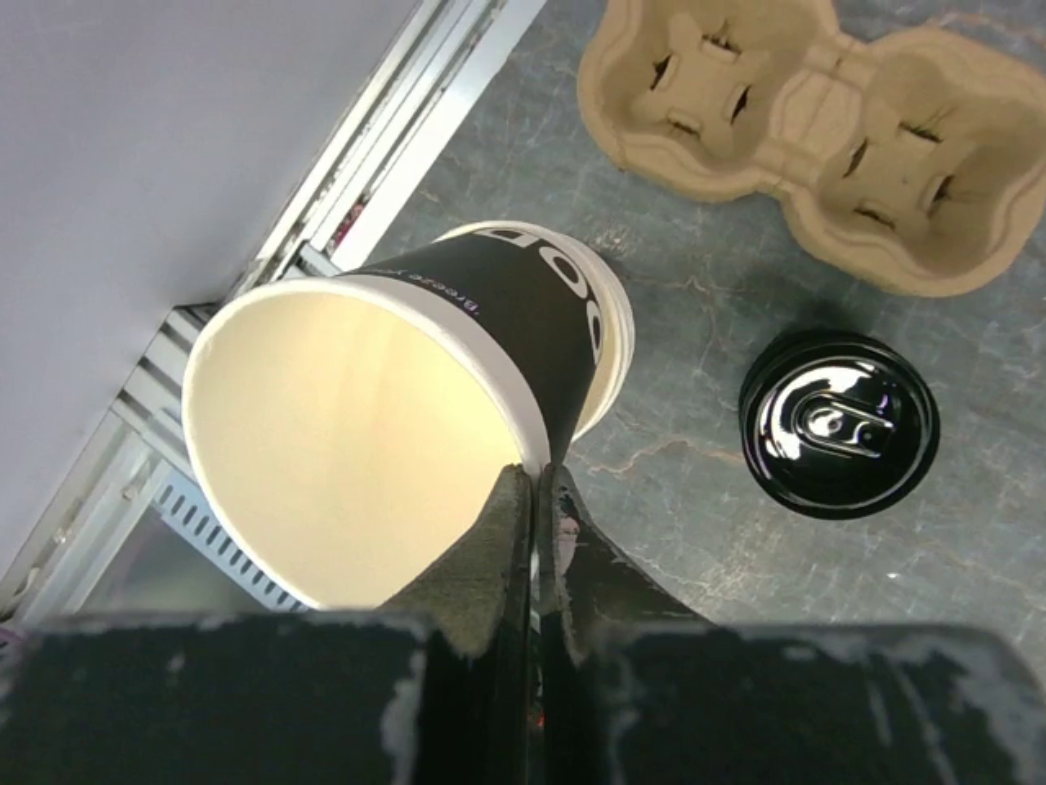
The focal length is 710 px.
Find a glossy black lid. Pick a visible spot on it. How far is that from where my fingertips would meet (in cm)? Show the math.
Where the fingertips would meet: at (536, 483), depth ≈ 14.9 cm
Glossy black lid: at (839, 409), depth ≈ 34.5 cm
Forward = object depth - fingertip depth = 34.5 - 14.9 = 19.6 cm
Right of the fingertips ≈ 14.6 cm
Down from the fingertips ≈ -1.1 cm
Straight-line distance = √(forward² + right² + down²) = √(19.6² + 14.6² + (-1.1)²) = 24.5 cm
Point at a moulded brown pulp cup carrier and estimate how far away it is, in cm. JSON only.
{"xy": [898, 134], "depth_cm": 34.8}
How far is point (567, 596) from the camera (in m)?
0.08
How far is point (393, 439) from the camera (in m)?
0.20
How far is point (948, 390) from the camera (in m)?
0.40
